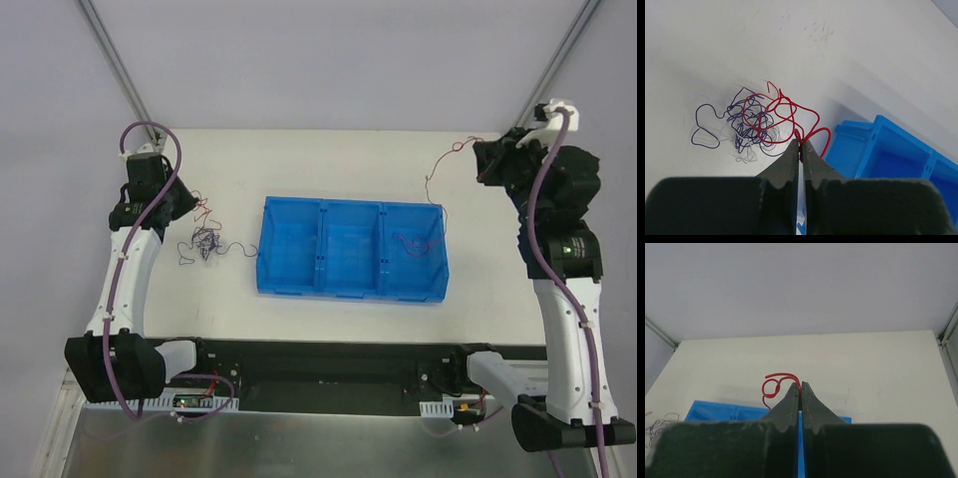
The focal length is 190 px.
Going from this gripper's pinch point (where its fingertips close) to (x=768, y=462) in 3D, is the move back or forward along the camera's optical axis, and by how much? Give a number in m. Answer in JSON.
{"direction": "back", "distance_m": 0.114}

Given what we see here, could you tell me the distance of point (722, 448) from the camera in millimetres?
31

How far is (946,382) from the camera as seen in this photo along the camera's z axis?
54.9cm

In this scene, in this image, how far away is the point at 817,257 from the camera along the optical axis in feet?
1.72

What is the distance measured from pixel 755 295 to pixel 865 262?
371 mm

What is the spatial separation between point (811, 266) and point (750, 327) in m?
0.37

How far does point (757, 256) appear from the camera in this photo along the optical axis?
21.44 inches

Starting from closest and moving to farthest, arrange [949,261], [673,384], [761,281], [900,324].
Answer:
[949,261] → [761,281] → [900,324] → [673,384]

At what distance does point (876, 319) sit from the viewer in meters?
0.67

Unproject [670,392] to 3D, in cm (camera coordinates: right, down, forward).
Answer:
(-53.4, 11.8, 76.5)

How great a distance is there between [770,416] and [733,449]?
0.180ft

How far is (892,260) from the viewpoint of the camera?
19.71 inches

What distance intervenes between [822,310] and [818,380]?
24.8 cm

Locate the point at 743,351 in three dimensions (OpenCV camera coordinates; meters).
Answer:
(-0.245, -0.047, 0.805)

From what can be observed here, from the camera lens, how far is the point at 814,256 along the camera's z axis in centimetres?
52.4

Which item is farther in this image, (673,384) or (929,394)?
(673,384)

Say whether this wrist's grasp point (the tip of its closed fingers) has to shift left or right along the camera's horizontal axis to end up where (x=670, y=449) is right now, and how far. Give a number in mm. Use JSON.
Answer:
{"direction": "left", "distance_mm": 20}

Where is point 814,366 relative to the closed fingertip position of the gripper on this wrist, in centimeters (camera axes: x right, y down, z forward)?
(4.5, -0.3, 53.2)

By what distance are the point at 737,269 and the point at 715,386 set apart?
0.43 meters

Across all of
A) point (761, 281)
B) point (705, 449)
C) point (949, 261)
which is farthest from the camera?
point (761, 281)

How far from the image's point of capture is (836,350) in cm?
70.4

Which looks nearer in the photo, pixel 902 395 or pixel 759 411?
pixel 759 411

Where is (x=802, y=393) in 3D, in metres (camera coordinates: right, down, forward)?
(0.000, 0.019, 0.118)

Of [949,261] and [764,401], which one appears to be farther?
[764,401]

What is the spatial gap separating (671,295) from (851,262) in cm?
66.1

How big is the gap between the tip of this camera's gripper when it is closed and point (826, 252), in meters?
0.48

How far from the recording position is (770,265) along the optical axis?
0.56 meters
